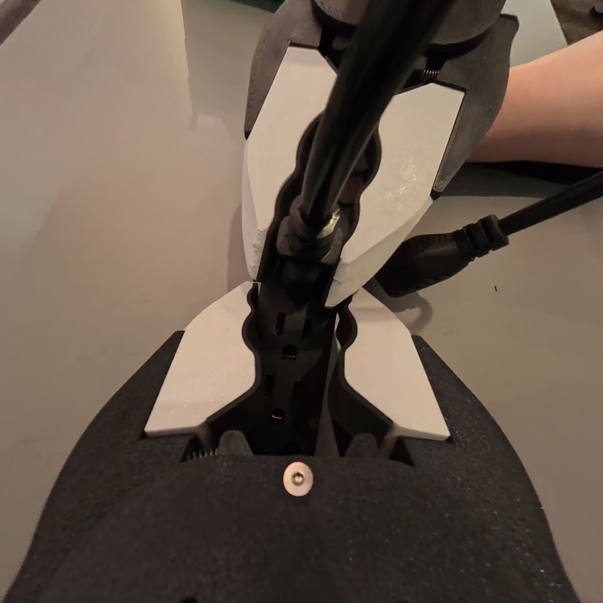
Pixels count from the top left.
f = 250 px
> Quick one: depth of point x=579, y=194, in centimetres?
About 9 cm from the camera.
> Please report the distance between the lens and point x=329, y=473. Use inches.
It's about 2 in away.
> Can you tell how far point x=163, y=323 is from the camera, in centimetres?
Its depth is about 15 cm.
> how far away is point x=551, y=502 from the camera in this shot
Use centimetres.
Its depth is about 15 cm.
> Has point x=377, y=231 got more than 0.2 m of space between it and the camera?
No
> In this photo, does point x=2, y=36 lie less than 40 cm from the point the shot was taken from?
Yes
